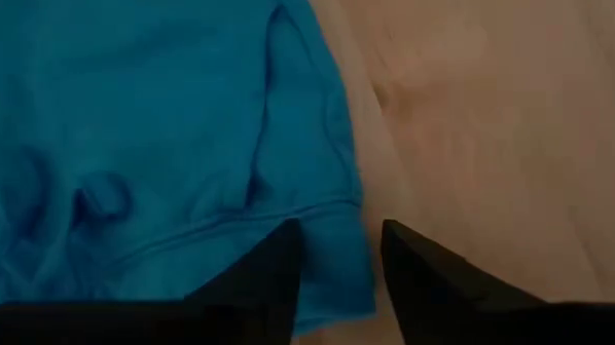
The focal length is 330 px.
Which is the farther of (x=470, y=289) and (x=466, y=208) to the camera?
(x=466, y=208)

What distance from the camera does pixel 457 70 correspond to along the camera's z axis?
121 millimetres

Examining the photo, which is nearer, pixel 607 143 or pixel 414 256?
pixel 414 256

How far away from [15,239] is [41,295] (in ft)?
0.077

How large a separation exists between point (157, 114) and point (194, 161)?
0.078ft

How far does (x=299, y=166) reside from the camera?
0.118m

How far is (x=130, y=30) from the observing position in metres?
0.133

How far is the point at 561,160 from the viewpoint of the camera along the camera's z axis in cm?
11.1

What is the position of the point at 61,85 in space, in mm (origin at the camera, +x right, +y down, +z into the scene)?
(-97, -34, 134)

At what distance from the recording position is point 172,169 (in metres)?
0.125

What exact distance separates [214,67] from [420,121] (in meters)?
0.080

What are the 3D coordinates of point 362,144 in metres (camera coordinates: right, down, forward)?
(0.020, -0.010, 0.120)

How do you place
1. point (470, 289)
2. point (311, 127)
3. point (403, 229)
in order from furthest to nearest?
point (311, 127) > point (403, 229) > point (470, 289)

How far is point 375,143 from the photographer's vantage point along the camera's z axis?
0.119 metres

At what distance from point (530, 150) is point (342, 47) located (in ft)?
0.252

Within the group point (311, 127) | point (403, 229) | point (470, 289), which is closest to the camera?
point (470, 289)

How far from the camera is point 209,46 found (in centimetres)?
13.0

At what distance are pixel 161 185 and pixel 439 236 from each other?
10.1 cm

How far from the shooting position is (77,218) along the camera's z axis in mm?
127

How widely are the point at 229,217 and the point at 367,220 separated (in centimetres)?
4.9

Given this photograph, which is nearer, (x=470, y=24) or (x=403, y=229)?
(x=403, y=229)

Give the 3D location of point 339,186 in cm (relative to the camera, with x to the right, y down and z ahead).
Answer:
(1.1, 0.5, 11.5)

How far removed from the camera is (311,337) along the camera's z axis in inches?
4.39
